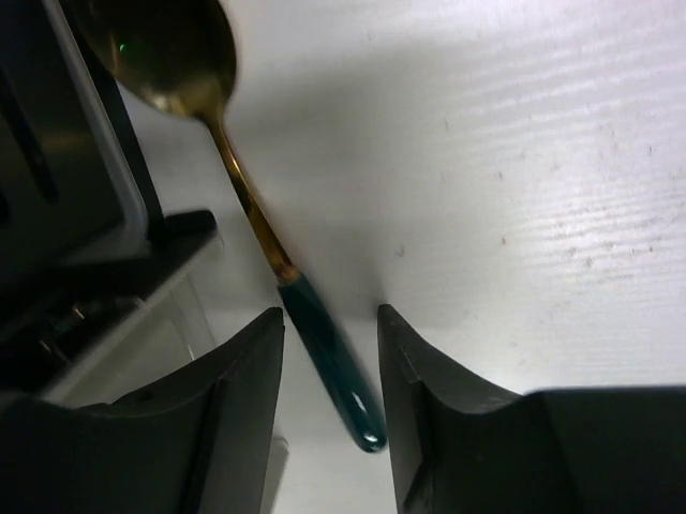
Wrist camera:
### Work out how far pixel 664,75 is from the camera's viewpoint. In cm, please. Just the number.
10.7

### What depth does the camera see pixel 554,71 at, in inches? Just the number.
4.3

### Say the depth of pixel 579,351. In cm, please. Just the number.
14.7

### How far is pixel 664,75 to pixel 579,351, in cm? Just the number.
8.9

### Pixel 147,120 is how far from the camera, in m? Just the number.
0.129

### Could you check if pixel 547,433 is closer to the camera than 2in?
Yes.

